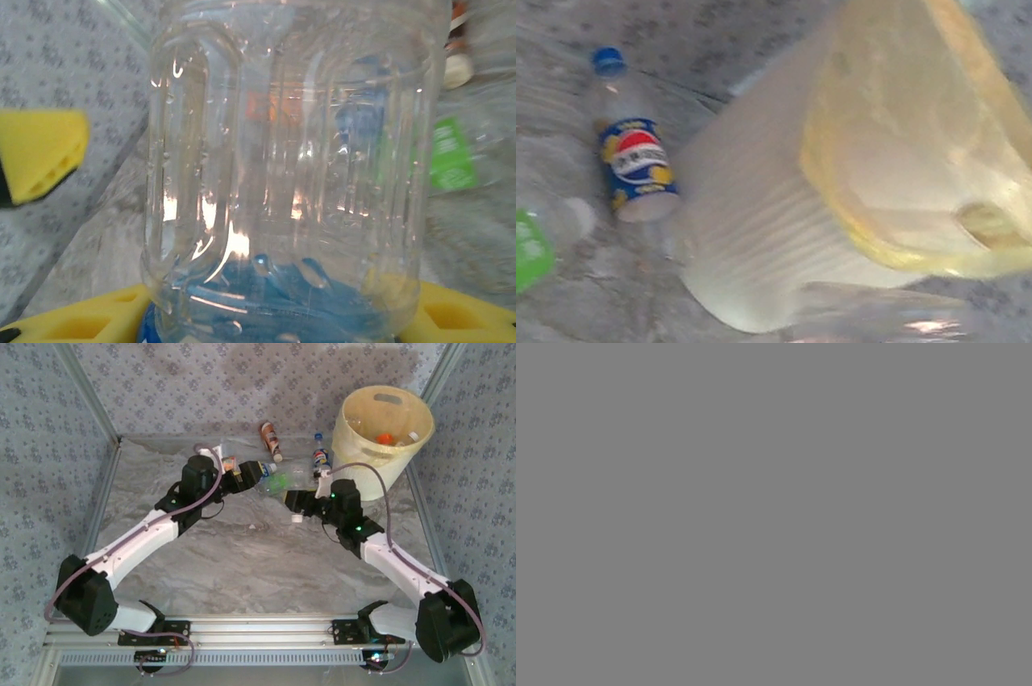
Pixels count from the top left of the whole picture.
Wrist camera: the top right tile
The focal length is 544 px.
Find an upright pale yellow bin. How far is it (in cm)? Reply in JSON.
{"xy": [769, 244], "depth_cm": 44.9}
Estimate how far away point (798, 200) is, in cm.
41.4
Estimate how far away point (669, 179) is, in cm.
47.6
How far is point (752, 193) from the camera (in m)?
0.443
